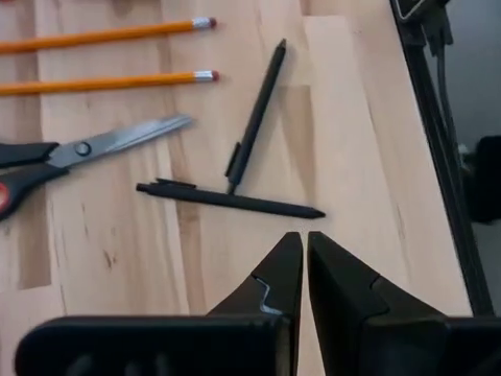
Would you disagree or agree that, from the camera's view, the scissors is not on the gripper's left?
disagree

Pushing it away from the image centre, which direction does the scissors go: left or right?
left

